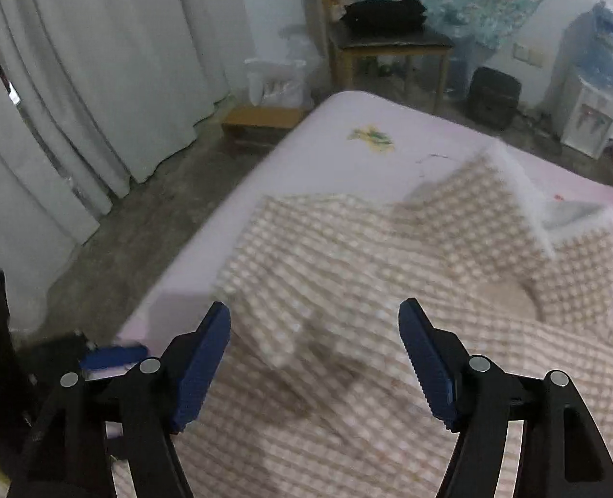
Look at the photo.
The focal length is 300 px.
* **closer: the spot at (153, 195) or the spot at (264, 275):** the spot at (264, 275)
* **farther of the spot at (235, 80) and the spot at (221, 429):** the spot at (235, 80)
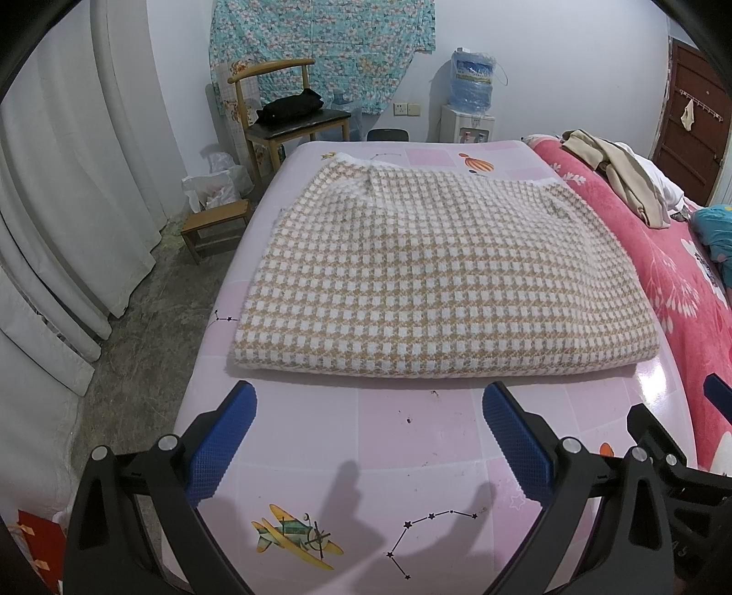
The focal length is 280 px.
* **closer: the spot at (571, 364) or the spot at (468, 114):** the spot at (571, 364)
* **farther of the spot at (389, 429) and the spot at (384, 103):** the spot at (384, 103)
